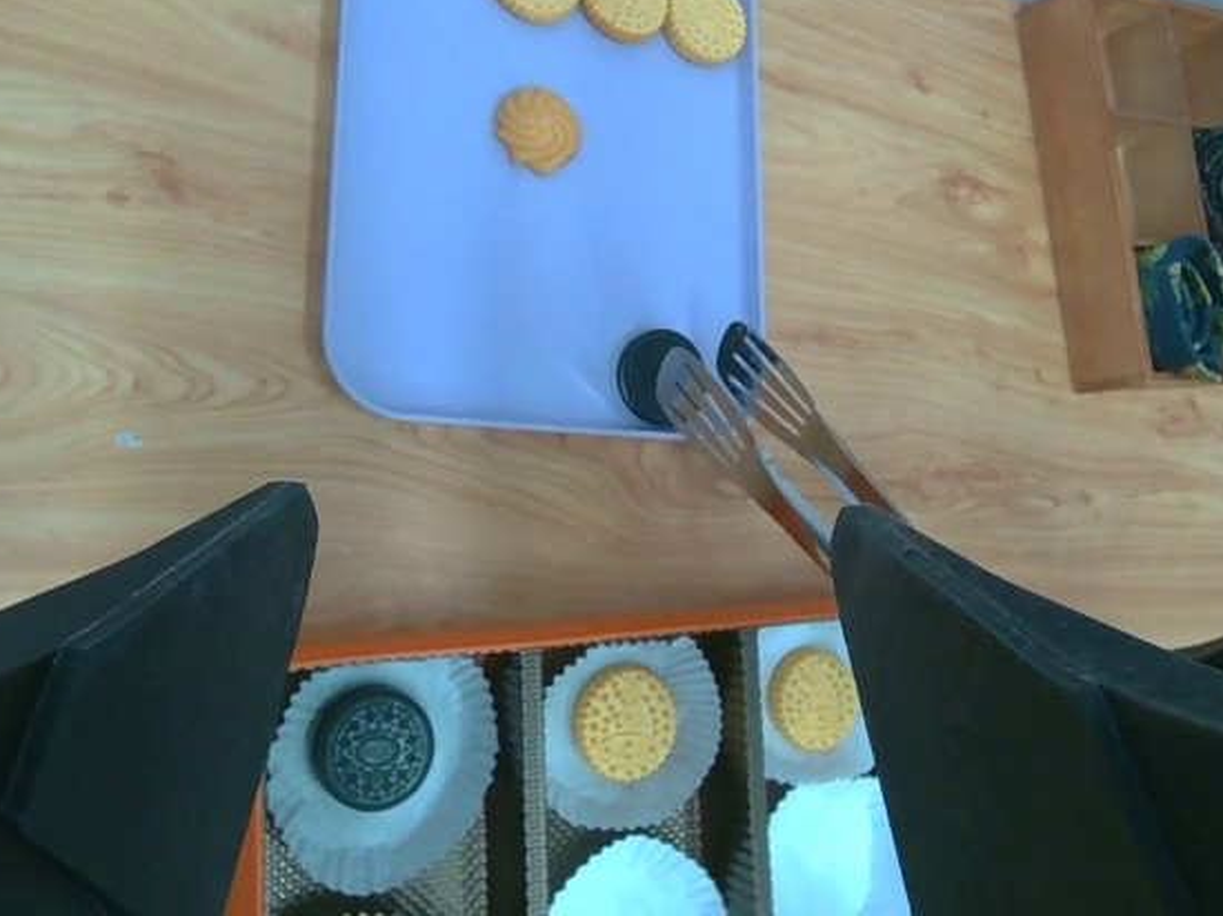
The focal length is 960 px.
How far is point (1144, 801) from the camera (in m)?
0.067
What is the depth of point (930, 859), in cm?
10.5
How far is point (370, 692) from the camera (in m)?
0.373
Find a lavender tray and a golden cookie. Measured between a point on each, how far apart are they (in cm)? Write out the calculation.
Lavender tray: pixel (508, 270), depth ≈ 43.8 cm
Golden cookie: pixel (625, 728), depth ≈ 41.6 cm
Offset across the image ≈ 20.8 cm
Depth offset = 43.8 − 41.6 = 2.2 cm
Straight-line distance = √(offset across the image² + depth offset²) = √(20.8² + 2.2²) = 20.9 cm
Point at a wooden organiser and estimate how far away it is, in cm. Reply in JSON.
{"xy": [1150, 65], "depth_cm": 64.6}
